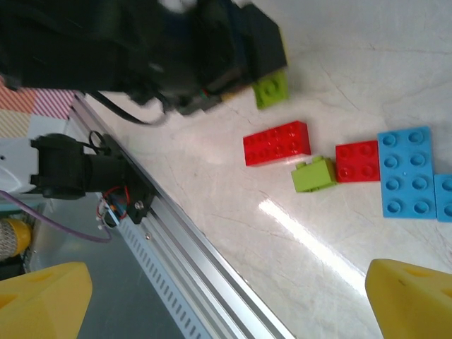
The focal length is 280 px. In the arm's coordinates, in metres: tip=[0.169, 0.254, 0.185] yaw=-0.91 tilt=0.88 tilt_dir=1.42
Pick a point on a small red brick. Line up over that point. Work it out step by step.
Small red brick: at (357, 161)
Where the gripper would land: (364, 233)
Gap right in the image: about 0.004 m
Gap up in the image: about 0.058 m
Image right, in the arm's axes = (cos(yaw), sin(yaw)) = (cos(-0.91), sin(-0.91)) = (0.614, -0.790)
Image up, in the arm's axes = (-sin(yaw), cos(yaw)) = (0.790, 0.614)
Move = gap right * image right + gap up * image up = 0.004 * (0.614, -0.790) + 0.058 * (0.790, 0.614) = (0.048, 0.032) m
New position = tip + move = (0.169, 0.254) + (0.048, 0.032) = (0.217, 0.286) m
Distance to move = sqrt(0.048^2 + 0.032^2) = 0.058 m
Already lined up (within 0.02 m)? 0.058 >= 0.02, so no
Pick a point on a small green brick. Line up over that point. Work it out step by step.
Small green brick: at (313, 174)
Where the gripper would land: (364, 233)
Gap right in the image: about -0.027 m
Gap up in the image: about 0.049 m
Image right, in the arm's axes = (cos(yaw), sin(yaw)) = (cos(-0.91), sin(-0.91)) = (0.614, -0.790)
Image up, in the arm's axes = (-sin(yaw), cos(yaw)) = (0.790, 0.614)
Move = gap right * image right + gap up * image up = -0.027 * (0.614, -0.790) + 0.049 * (0.790, 0.614) = (0.022, 0.051) m
New position = tip + move = (0.169, 0.254) + (0.022, 0.051) = (0.191, 0.305) m
Distance to move = sqrt(0.022^2 + 0.051^2) = 0.056 m
Already lined up (within 0.02 m)? 0.056 >= 0.02, so no
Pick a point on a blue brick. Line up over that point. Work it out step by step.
Blue brick: at (407, 173)
Where the gripper would land: (364, 233)
Gap right in the image: about 0.036 m
Gap up in the image: about 0.045 m
Image right, in the arm's axes = (cos(yaw), sin(yaw)) = (cos(-0.91), sin(-0.91)) = (0.614, -0.790)
Image up, in the arm's axes = (-sin(yaw), cos(yaw)) = (0.790, 0.614)
Move = gap right * image right + gap up * image up = 0.036 * (0.614, -0.790) + 0.045 * (0.790, 0.614) = (0.058, -0.001) m
New position = tip + move = (0.169, 0.254) + (0.058, -0.001) = (0.227, 0.253) m
Distance to move = sqrt(0.058^2 + (-0.001)^2) = 0.058 m
Already lined up (within 0.02 m)? 0.058 >= 0.02, so no
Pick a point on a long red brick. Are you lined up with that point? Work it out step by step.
Long red brick: at (276, 143)
Where the gripper would land: (364, 233)
Gap right in the image: about -0.067 m
Gap up in the image: about 0.083 m
Image right, in the arm's axes = (cos(yaw), sin(yaw)) = (cos(-0.91), sin(-0.91)) = (0.614, -0.790)
Image up, in the arm's axes = (-sin(yaw), cos(yaw)) = (0.790, 0.614)
Move = gap right * image right + gap up * image up = -0.067 * (0.614, -0.790) + 0.083 * (0.790, 0.614) = (0.024, 0.104) m
New position = tip + move = (0.169, 0.254) + (0.024, 0.104) = (0.193, 0.358) m
Distance to move = sqrt(0.024^2 + 0.104^2) = 0.107 m
Lined up (within 0.02 m)? 0.107 >= 0.02, so no
